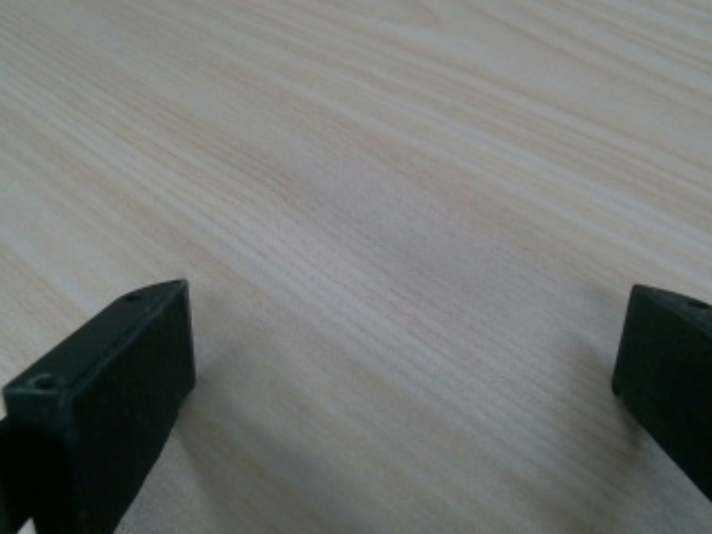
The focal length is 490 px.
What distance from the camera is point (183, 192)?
0.12 metres

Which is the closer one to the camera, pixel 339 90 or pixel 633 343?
pixel 633 343

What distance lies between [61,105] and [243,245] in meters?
0.07

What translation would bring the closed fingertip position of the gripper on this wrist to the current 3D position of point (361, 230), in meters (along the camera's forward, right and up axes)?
(0.006, -0.007, 0.015)

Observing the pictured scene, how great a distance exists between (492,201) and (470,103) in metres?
0.03

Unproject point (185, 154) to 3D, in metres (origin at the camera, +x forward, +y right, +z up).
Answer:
(0.130, -0.046, 0.030)

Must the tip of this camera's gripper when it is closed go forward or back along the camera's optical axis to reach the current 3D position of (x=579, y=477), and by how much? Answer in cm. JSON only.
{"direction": "back", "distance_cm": 2.0}

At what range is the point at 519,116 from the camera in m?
0.14

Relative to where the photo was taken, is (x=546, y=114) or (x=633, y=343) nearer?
(x=633, y=343)

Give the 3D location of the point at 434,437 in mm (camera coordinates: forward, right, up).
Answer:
(96, 16, -34)

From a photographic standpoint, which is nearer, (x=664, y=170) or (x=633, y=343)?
(x=633, y=343)

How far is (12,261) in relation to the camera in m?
0.11

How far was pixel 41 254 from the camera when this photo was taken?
11.5cm

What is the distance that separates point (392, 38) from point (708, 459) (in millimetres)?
135

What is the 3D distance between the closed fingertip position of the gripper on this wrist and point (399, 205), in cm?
2.4

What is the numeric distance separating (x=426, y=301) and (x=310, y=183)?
0.04 metres

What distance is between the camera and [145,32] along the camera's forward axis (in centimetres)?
15.3

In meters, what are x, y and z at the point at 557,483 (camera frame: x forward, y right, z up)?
(0.092, 0.039, -0.042)

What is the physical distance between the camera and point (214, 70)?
0.14 m

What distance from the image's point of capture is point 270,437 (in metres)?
0.10

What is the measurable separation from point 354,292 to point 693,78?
12.2 cm

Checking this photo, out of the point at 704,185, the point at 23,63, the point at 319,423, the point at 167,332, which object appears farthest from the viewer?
the point at 23,63

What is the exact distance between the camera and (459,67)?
14.5cm

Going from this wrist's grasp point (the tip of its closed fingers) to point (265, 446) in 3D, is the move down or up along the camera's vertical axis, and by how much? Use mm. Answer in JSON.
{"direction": "down", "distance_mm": 29}

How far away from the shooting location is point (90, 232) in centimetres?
11.8

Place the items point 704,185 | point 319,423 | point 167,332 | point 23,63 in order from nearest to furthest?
point 167,332 < point 319,423 < point 704,185 < point 23,63

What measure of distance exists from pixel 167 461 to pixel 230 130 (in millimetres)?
86
